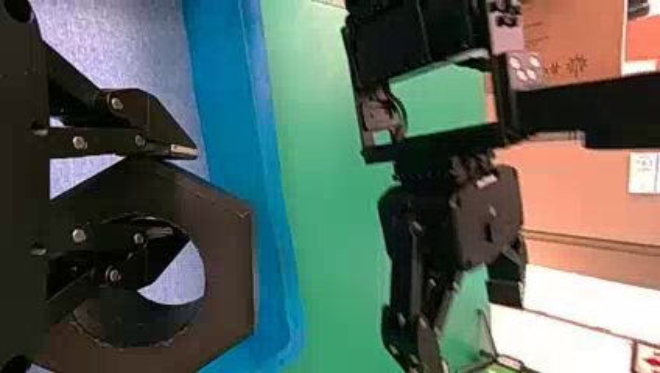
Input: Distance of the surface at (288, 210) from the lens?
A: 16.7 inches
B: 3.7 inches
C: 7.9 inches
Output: A
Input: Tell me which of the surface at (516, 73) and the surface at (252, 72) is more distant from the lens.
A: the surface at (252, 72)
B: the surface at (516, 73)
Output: A
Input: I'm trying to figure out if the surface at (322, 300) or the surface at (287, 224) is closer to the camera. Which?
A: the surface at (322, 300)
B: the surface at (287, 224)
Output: B
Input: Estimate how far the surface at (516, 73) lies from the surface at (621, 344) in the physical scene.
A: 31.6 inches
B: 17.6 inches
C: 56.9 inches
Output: C
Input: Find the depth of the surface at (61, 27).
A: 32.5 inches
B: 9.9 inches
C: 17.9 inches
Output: B
